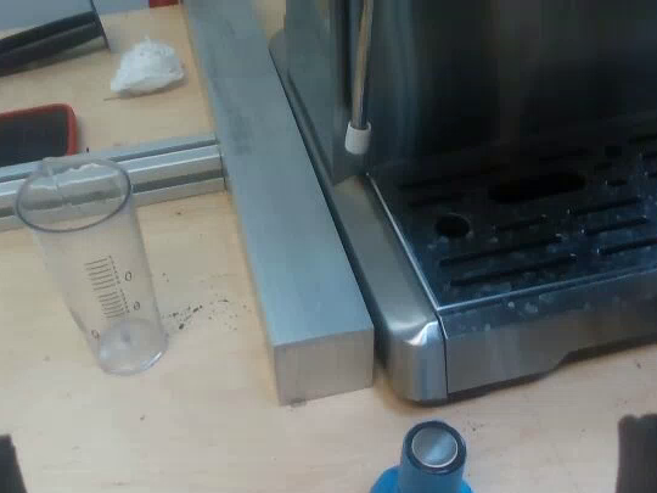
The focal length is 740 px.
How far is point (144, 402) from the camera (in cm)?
39.3
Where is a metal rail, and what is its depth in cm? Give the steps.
Pixel: (286, 244)
Endpoints: (234, 204), (318, 183)
Span in pixels = sqrt((318 - 234)^2 + (204 - 183)^2) = 87 px
True span: about 5.0 cm
Depth = focal length * true span / span in pixels = 740 * 5.0 / 87 = 42.5 cm
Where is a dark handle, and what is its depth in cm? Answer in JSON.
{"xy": [6, 55], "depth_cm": 60.1}
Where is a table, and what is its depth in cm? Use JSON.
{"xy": [201, 487], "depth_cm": 35.8}
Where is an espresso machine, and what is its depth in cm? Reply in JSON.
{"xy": [529, 219], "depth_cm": 39.1}
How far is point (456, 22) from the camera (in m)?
0.373
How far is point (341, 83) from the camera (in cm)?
38.1
